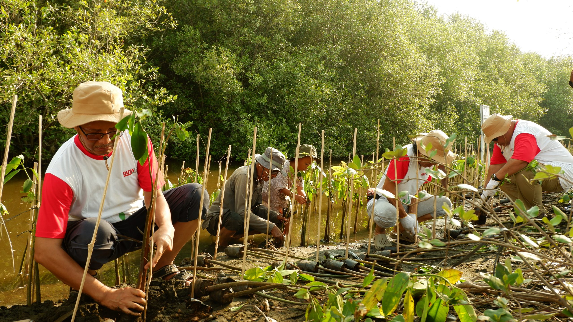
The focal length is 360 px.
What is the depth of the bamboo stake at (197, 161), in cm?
280.1
